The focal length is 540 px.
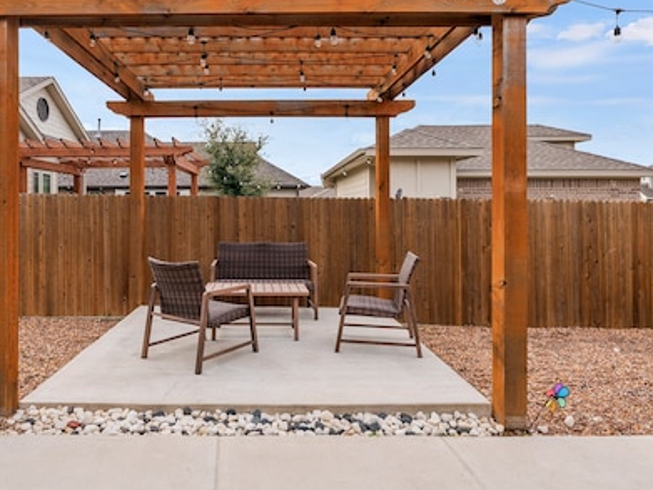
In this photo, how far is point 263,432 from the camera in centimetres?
357

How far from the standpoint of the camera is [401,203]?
287 inches

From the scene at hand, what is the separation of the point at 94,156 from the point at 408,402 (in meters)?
7.87

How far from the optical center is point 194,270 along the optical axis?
14.8 feet

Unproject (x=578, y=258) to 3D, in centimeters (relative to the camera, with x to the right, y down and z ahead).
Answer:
(322, 15, 737)

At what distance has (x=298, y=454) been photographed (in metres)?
3.23

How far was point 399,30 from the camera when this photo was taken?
5022 mm

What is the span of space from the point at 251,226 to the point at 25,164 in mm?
5630

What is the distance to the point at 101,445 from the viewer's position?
321 centimetres

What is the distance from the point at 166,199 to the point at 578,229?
5471mm

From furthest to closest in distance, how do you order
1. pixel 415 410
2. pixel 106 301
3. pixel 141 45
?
1. pixel 106 301
2. pixel 141 45
3. pixel 415 410

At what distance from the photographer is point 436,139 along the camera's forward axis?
1325cm

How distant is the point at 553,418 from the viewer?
4.07 metres

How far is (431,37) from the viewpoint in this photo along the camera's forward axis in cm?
512

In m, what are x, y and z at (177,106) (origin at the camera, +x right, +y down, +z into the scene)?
(-2.01, -1.87, 6.94)

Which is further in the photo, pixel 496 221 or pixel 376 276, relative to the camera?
pixel 376 276

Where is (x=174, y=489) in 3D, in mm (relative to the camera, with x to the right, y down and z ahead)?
(-780, 1233, 2764)

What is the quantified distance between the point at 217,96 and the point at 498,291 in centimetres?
731

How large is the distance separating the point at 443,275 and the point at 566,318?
1675mm

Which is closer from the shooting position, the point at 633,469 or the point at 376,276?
the point at 633,469

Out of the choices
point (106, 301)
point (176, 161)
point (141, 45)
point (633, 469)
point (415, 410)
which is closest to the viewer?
point (633, 469)

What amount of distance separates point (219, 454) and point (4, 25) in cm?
317
